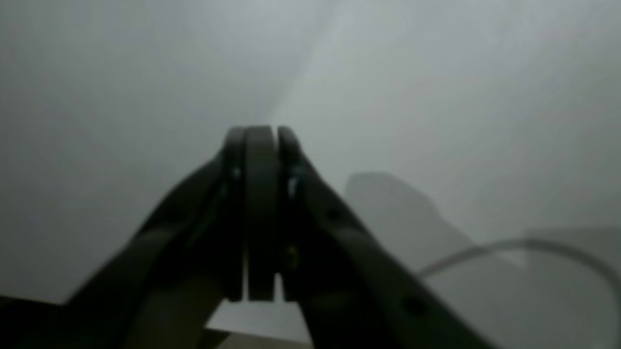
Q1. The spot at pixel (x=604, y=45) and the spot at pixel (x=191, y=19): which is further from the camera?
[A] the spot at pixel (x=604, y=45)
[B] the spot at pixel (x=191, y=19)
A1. B

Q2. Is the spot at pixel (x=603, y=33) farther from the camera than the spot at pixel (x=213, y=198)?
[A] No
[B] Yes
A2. B

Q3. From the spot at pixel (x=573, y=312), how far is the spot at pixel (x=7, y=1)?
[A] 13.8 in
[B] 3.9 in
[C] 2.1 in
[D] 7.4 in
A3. A

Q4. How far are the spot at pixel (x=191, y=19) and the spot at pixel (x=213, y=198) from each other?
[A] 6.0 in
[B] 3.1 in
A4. A

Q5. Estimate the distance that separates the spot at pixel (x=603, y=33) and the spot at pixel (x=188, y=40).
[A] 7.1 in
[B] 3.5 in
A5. A

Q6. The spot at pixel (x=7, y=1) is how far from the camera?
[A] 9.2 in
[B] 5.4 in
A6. A

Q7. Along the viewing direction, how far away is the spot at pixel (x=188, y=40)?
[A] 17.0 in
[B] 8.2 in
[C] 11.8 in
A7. B

